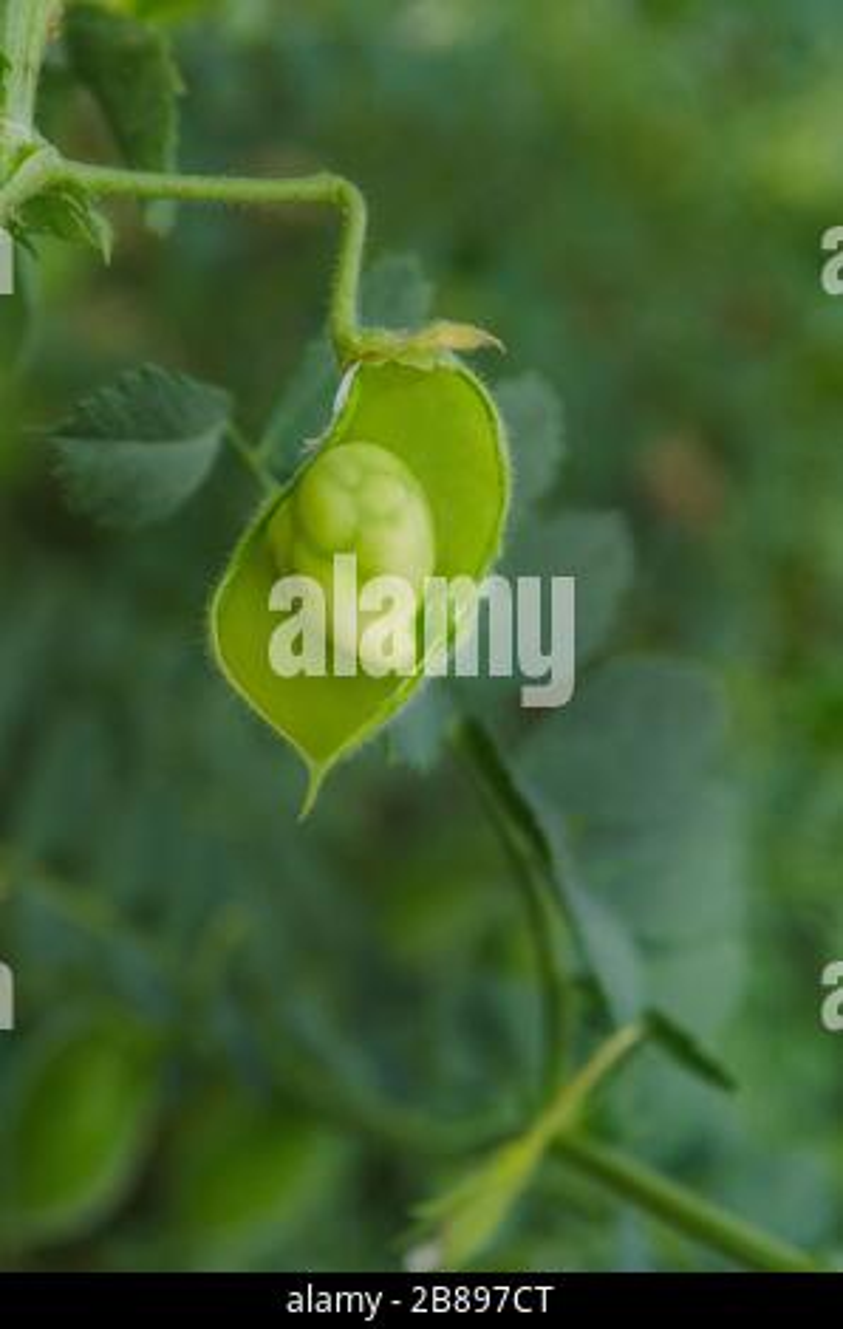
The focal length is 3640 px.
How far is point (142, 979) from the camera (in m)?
0.300
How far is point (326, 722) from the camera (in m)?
0.190
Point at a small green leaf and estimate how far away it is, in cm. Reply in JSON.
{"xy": [140, 445], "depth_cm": 20.5}
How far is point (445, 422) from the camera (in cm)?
18.8
